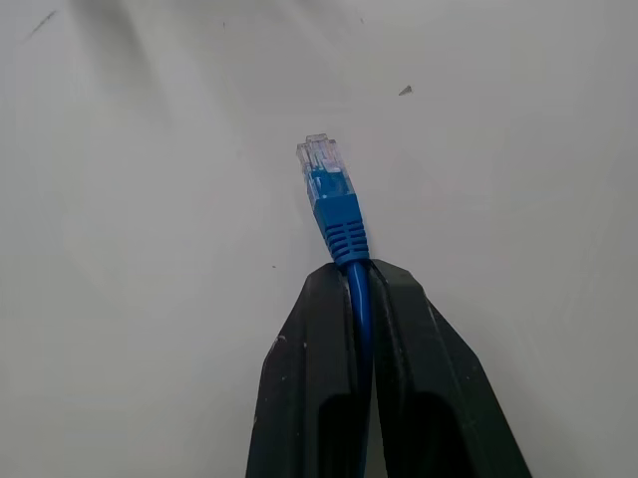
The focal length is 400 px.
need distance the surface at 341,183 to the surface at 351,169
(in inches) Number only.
1.0
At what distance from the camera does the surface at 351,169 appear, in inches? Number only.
5.0
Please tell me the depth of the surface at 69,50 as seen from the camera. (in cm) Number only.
15.8
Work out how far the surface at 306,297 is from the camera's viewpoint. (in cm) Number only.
7.8
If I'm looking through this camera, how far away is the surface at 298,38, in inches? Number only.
6.3
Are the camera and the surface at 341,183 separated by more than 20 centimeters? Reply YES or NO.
NO
